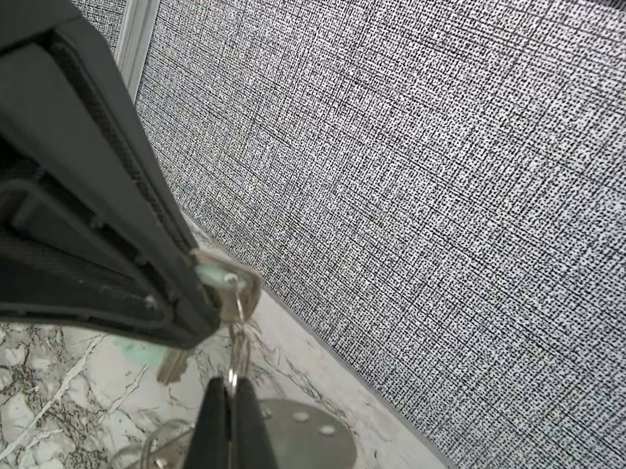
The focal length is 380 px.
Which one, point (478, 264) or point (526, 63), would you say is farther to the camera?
point (478, 264)

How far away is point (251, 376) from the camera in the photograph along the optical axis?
43.5 centimetres

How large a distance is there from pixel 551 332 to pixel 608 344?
4.1 cm

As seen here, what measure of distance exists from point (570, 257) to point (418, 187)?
150 mm

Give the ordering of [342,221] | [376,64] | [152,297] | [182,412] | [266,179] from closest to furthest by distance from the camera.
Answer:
1. [152,297]
2. [182,412]
3. [376,64]
4. [342,221]
5. [266,179]

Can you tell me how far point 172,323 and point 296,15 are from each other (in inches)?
19.53

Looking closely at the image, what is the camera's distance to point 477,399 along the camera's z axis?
0.503 m

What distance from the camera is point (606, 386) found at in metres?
0.452

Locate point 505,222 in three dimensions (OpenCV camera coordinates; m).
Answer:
(0.194, -0.017, 0.457)

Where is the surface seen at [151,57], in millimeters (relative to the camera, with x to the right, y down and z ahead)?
(-301, -309, 638)

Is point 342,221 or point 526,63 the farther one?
point 342,221

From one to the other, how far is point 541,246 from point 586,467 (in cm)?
20.4

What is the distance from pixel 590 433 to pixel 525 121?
29.2 centimetres

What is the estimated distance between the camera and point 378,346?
1.786 ft

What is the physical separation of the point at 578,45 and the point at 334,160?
261mm

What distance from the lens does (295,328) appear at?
0.531m

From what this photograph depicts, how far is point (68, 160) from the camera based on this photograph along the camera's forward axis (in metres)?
0.068

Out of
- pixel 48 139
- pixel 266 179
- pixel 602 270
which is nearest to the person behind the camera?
pixel 48 139

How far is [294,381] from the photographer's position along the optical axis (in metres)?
0.462

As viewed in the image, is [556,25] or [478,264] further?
[478,264]

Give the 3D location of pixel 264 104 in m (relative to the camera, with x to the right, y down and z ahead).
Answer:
(-0.076, -0.183, 0.554)

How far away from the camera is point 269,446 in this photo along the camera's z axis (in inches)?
3.00

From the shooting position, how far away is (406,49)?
1.493 ft
